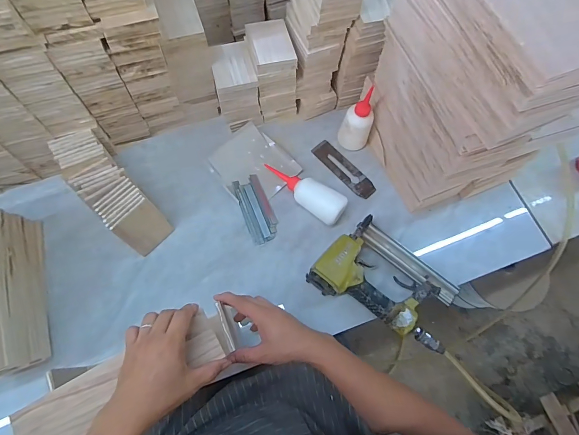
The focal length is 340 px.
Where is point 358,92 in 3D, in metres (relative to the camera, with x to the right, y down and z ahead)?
(0.145, -0.263, 0.718)

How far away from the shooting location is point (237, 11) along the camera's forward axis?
734 mm

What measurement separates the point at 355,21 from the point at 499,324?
1.219 metres

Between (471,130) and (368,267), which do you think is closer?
(471,130)

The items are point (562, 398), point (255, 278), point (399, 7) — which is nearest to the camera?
point (399, 7)

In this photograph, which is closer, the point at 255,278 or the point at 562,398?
the point at 255,278

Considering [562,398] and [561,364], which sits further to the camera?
[561,364]

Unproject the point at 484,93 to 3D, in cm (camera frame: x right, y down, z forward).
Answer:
(23.4, -14.8, 40.7)

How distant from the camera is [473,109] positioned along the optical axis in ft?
1.419

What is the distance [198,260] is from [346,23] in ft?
1.638

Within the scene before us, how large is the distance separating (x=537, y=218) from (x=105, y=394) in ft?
2.650

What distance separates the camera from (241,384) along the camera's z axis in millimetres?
541

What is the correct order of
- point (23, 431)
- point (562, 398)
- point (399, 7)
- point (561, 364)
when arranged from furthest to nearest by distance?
point (561, 364) > point (562, 398) > point (399, 7) > point (23, 431)

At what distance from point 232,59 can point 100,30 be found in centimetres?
22.2

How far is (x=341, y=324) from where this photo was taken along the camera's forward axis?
2.027 feet

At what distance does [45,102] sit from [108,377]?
43.3 centimetres

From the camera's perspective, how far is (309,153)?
72.4 cm

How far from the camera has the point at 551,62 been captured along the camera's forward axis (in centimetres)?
33.4

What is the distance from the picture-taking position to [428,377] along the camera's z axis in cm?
122.6

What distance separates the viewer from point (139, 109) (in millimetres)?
642

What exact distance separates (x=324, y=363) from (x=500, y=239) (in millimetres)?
457

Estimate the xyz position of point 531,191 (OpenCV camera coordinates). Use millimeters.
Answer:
(493, -52, 692)

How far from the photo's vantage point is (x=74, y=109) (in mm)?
575
